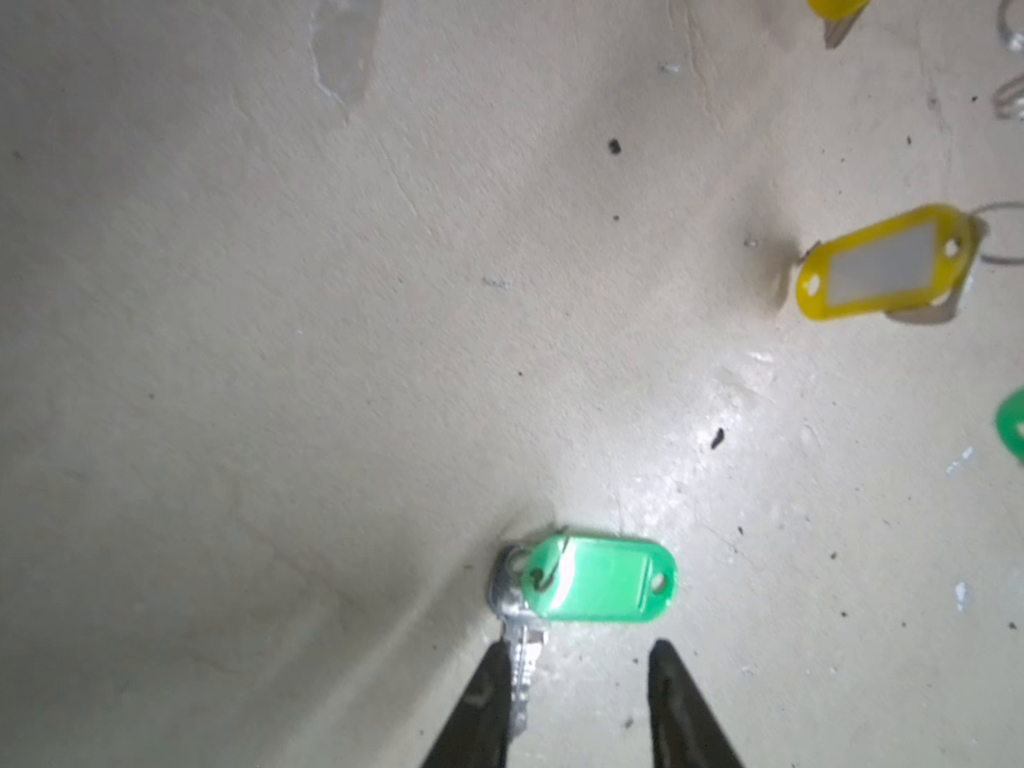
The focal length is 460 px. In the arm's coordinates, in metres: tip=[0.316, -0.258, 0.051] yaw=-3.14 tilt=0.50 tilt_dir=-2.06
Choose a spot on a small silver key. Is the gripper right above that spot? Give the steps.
Small silver key: at (525, 627)
Spot straight below the gripper: (546, 598)
Error right in the picture: about -0.005 m
Error up in the picture: about -0.010 m
Picture right, in the arm's axes = (cos(yaw), sin(yaw)) = (cos(-3.14), sin(-3.14)) = (-1.000, -0.002)
Picture up, in the arm's axes = (-sin(yaw), cos(yaw)) = (0.002, -1.000)
Move = error right * picture right + error up * picture up = -0.005 * (-1.000, -0.002) + (-0.010) * (0.002, -1.000) = (0.005, 0.010) m
Goal = tip + move = (0.316, -0.258) + (0.005, 0.010) = (0.321, -0.248) m
Length of the move = sqrt(0.005^2 + 0.010^2) = 0.011 m
Lined up (within 0.02 m)? 0.011 < 0.02, so yes
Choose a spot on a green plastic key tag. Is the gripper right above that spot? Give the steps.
Green plastic key tag: at (588, 578)
Spot straight below the gripper: (546, 598)
Error right in the picture: about 0.012 m
Error up in the picture: about 0.003 m
Picture right, in the arm's axes = (cos(yaw), sin(yaw)) = (cos(-3.14), sin(-3.14)) = (-1.000, -0.002)
Picture up, in the arm's axes = (-sin(yaw), cos(yaw)) = (0.002, -1.000)
Move = error right * picture right + error up * picture up = 0.012 * (-1.000, -0.002) + 0.003 * (0.002, -1.000) = (-0.012, -0.003) m
Goal = tip + move = (0.316, -0.258) + (-0.012, -0.003) = (0.304, -0.261) m
Length of the move = sqrt((-0.012)^2 + (-0.003)^2) = 0.012 m
Lined up (within 0.02 m)? 0.012 < 0.02, so yes
